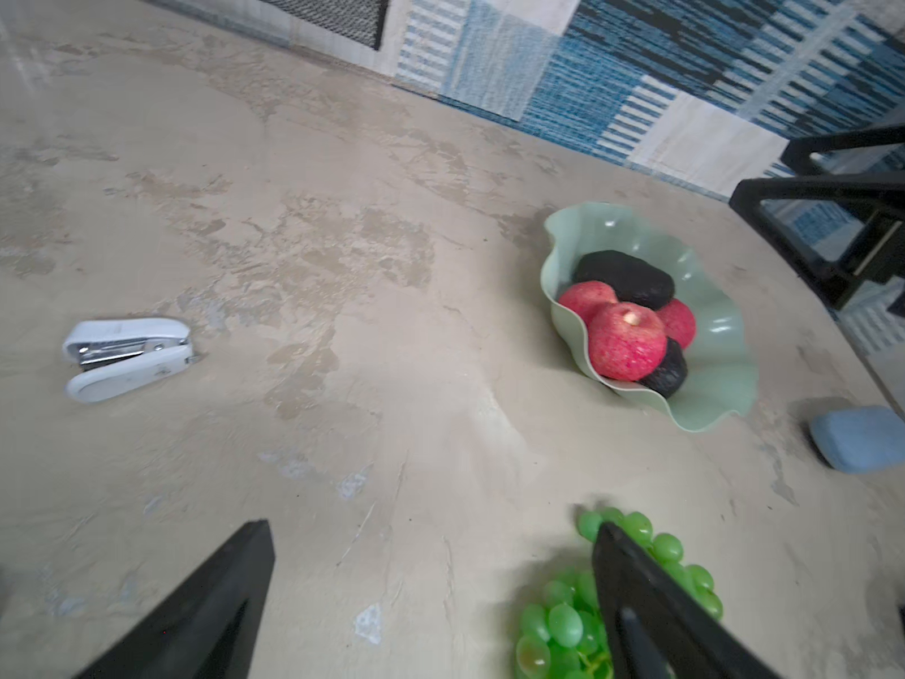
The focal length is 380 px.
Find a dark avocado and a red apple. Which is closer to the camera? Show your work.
Dark avocado: at (641, 284), depth ≈ 35.1 cm
Red apple: at (626, 331), depth ≈ 28.3 cm
Comparison: 28.3 < 35.1
Closer: red apple
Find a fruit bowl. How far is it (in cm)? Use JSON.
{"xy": [588, 227], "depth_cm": 39.6}
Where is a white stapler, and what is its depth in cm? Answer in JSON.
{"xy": [128, 352], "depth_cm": 21.9}
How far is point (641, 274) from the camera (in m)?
0.357
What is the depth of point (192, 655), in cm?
6.6
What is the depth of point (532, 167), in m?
0.515
